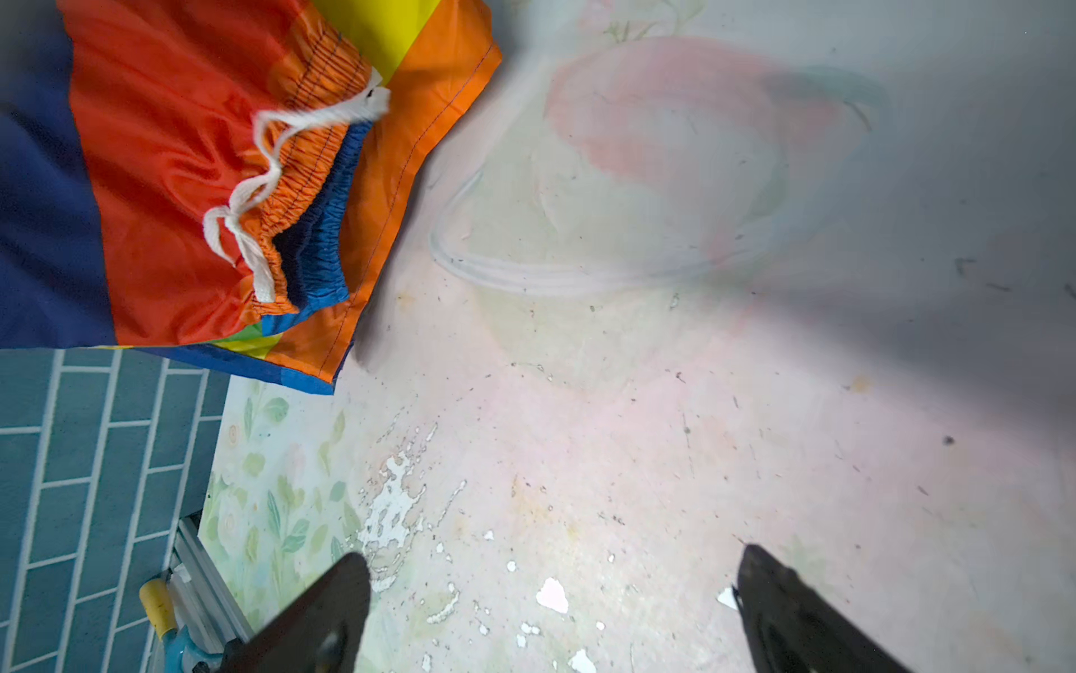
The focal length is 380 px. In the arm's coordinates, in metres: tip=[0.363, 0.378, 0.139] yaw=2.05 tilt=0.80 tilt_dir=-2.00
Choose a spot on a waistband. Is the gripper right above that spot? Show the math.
Waistband: pixel (308, 170)
Going straight down, the gripper lands at: (666, 477)
Gap right in the image ≈ -0.186 m
Gap up in the image ≈ 0.170 m
Image right, in the arm's axes = (cos(yaw), sin(yaw)) = (cos(2.05), sin(2.05)) = (-0.461, 0.887)
Image up, in the arm's axes = (-sin(yaw), cos(yaw)) = (-0.887, -0.461)
Move = gap right × image right + gap up × image up = -0.186 × (-0.461, 0.887) + 0.170 × (-0.887, -0.461) = (-0.065, -0.243) m
Goal = tip + move = (0.363, 0.378) + (-0.065, -0.243) = (0.298, 0.135) m
Length of the move = √((-0.065)² + (-0.243)²) = 0.252 m
Lined up (within 0.02 m)? 0.252 ≥ 0.02, so no
